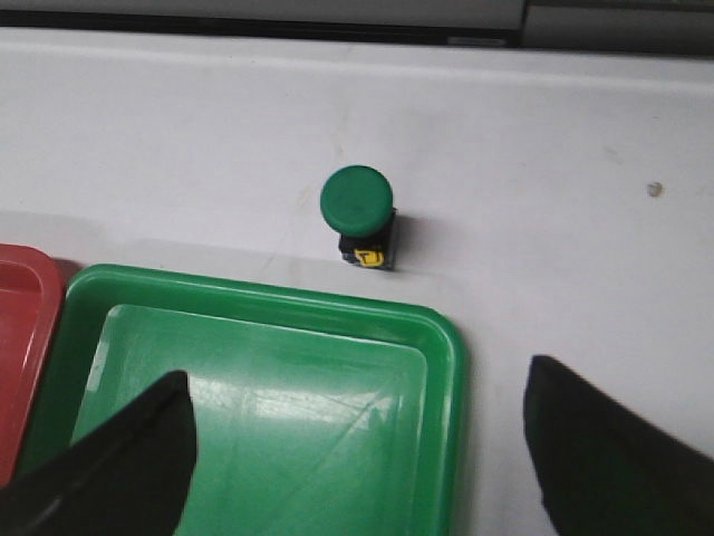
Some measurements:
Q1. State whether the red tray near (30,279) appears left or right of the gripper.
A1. Left.

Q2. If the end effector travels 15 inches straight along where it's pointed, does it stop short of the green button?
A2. No.

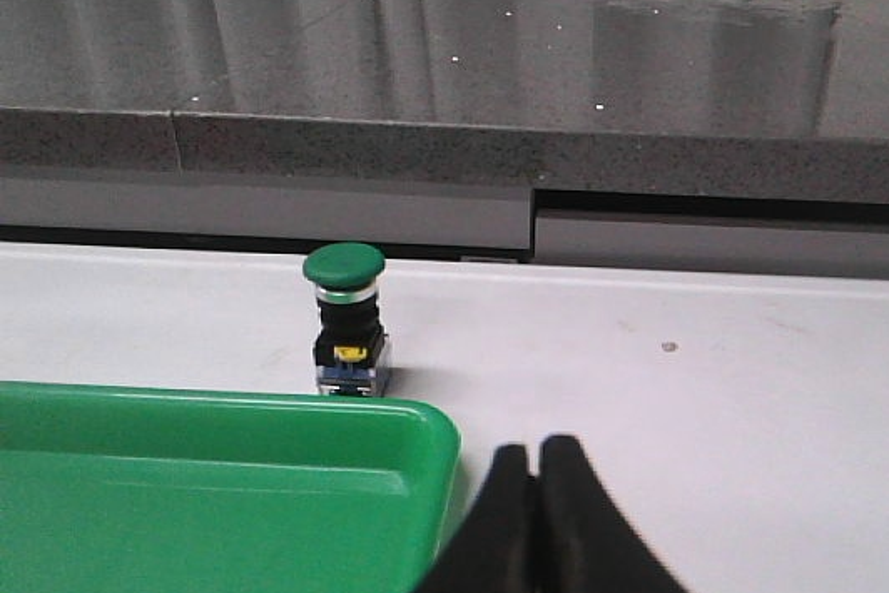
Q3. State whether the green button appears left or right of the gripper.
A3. Left.

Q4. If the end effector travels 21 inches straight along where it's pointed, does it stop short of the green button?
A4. No.

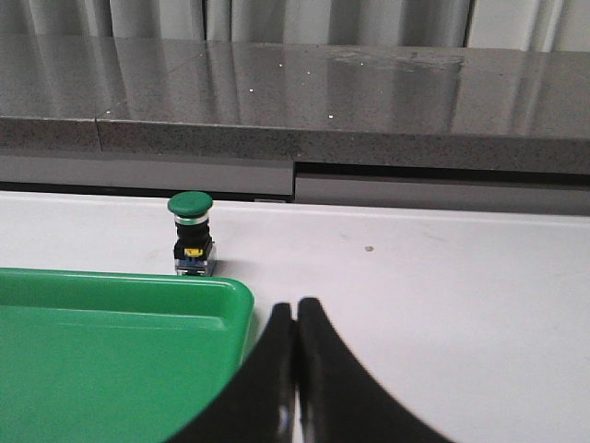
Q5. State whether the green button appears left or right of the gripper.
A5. Left.

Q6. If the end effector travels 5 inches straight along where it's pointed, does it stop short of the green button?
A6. Yes.

